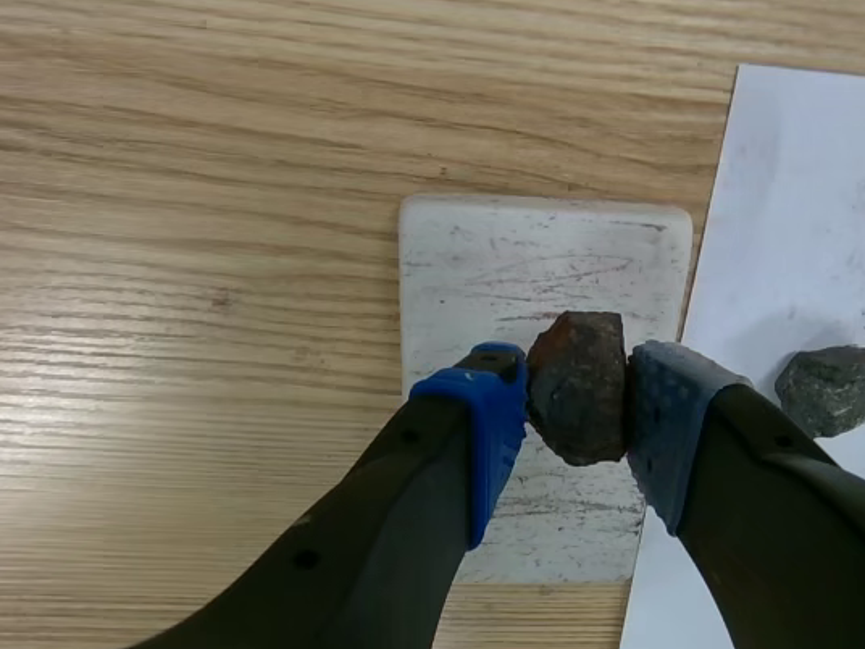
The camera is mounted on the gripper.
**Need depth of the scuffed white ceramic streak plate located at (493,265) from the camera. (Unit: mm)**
130 millimetres

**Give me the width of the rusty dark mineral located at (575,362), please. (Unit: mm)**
20 millimetres

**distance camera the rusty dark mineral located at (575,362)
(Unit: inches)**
5.1 inches

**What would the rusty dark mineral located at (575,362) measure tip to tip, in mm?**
33 millimetres

